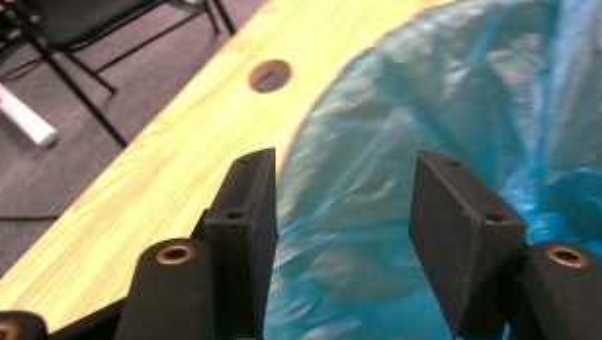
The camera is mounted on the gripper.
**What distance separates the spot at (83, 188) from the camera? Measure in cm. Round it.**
The spot at (83, 188) sits about 129cm away.

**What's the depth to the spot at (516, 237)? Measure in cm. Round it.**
About 7cm from the camera.

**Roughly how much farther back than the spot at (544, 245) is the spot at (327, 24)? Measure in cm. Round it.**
The gap is 42cm.

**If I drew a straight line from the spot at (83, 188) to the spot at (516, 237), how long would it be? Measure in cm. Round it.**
Around 140cm.

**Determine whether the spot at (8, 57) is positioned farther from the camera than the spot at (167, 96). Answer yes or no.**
Yes

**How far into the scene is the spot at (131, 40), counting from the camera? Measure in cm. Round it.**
Roughly 159cm from the viewpoint.

